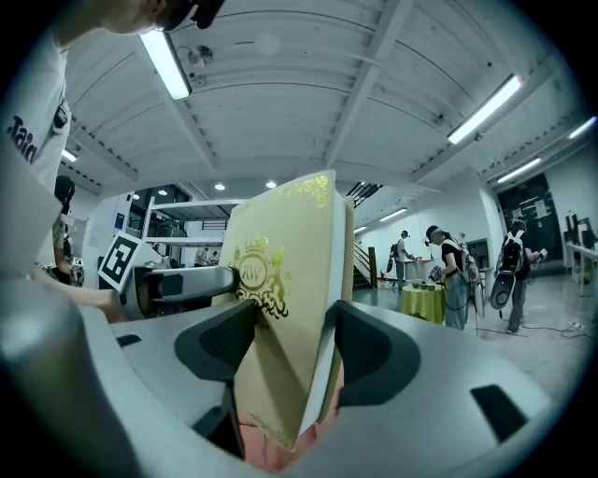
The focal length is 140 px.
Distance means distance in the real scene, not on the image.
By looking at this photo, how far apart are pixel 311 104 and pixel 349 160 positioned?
4.086 ft

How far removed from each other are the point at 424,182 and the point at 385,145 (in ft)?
5.49

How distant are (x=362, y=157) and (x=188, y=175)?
3100mm

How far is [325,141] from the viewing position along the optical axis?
1861mm

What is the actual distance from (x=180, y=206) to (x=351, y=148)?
2569mm

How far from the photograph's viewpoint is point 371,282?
3.90 meters

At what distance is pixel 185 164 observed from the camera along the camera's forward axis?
2.05 metres

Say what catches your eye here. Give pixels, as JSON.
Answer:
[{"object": "book", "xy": [280, 318]}]

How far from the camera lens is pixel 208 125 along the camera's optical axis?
1403mm

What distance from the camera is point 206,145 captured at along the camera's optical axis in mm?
1666

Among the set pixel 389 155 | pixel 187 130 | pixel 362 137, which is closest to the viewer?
pixel 187 130

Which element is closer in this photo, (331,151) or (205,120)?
(205,120)

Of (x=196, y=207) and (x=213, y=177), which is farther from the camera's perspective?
(x=213, y=177)

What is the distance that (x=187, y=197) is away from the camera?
6374mm

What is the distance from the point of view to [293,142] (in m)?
1.89

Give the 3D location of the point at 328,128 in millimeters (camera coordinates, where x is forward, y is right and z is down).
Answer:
(1619, 416, -1446)

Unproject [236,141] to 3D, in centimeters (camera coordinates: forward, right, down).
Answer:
(177.1, -90.2, -139.1)

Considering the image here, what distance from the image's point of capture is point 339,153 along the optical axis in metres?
2.09
